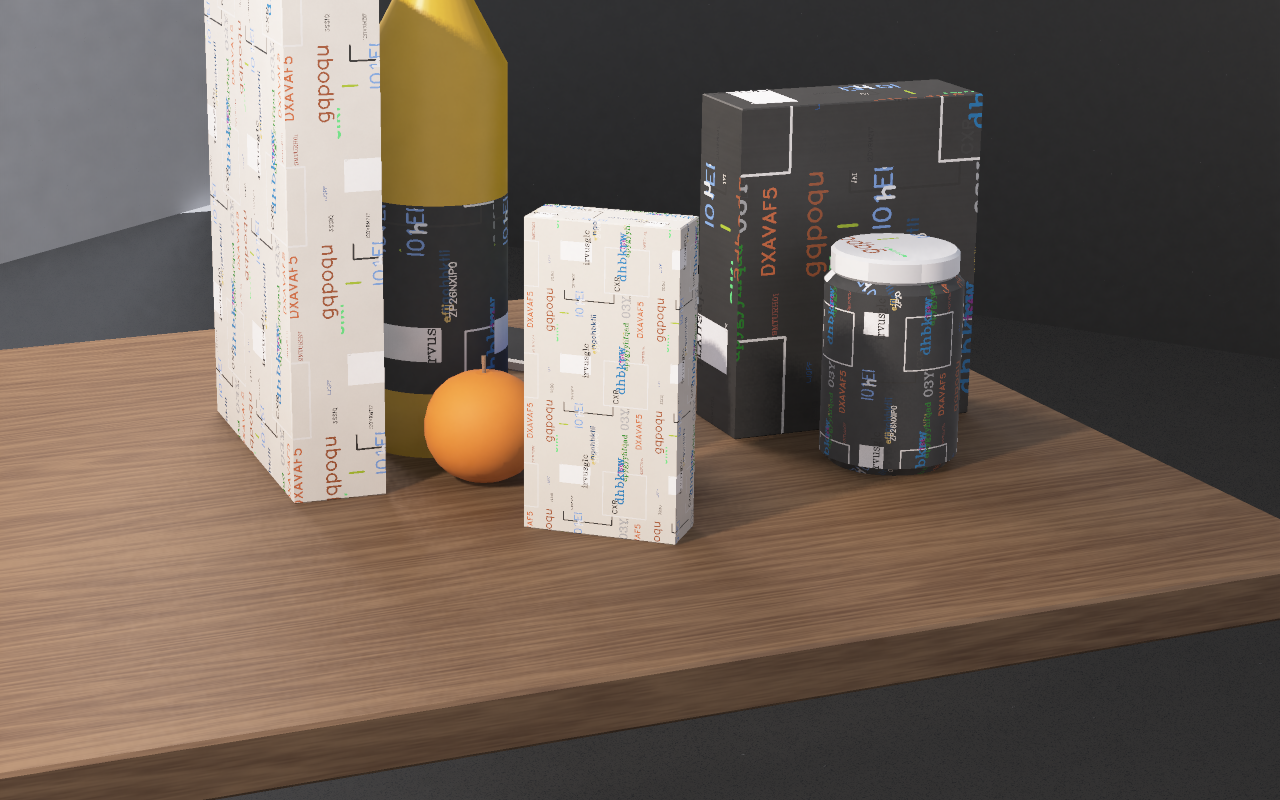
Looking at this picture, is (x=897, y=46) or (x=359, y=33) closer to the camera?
(x=359, y=33)

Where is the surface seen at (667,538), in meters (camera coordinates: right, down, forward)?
(0.015, 0.076, 1.477)

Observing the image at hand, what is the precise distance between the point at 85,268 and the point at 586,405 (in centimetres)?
438.1

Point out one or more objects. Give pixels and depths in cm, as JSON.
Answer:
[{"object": "jar", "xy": [891, 354], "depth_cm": 157.5}]

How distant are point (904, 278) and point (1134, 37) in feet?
12.07

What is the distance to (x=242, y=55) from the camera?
5.102ft

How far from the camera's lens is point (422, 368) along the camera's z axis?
1.61 metres

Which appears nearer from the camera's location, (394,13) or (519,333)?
(394,13)

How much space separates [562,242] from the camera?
144.9 cm

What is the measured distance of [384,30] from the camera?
1.58m

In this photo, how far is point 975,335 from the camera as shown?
5.25 meters

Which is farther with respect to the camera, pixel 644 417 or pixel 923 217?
pixel 923 217

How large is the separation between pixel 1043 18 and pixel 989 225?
429 millimetres

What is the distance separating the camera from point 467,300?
1.60m

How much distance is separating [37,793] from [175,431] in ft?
1.66

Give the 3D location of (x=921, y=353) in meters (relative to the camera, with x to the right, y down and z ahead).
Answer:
(0.165, -0.027, 1.576)

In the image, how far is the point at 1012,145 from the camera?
17.331 feet

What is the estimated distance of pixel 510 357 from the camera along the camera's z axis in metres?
1.81
